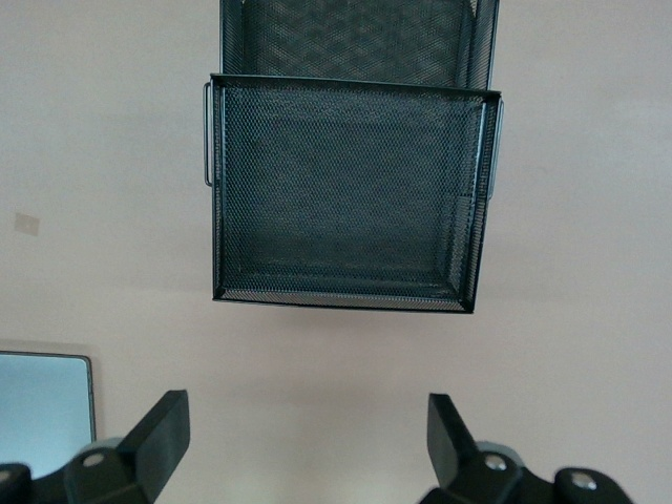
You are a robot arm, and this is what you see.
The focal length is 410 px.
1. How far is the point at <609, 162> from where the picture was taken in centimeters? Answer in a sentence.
The point at <609, 162> lies at roughly 51.1 cm from the camera.
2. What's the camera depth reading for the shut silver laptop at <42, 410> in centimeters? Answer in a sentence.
Relative to the camera, the shut silver laptop at <42, 410> sits at a depth of 56.2 cm.
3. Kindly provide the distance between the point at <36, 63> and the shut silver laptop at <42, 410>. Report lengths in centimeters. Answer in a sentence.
As the crow flies, the point at <36, 63> to the shut silver laptop at <42, 410> is 45.5 cm.
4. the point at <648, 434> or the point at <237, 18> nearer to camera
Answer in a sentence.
Between the point at <648, 434> and the point at <237, 18>, the one more in the foreground is the point at <237, 18>.
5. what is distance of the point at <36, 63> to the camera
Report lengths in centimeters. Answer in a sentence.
The camera sees the point at <36, 63> at a depth of 47.8 cm.
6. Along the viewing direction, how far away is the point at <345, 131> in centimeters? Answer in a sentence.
The estimated depth of the point at <345, 131> from the camera is 49.5 cm.
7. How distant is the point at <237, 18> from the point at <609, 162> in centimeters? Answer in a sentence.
distance from the point at <609, 162> to the point at <237, 18> is roughly 47.4 cm
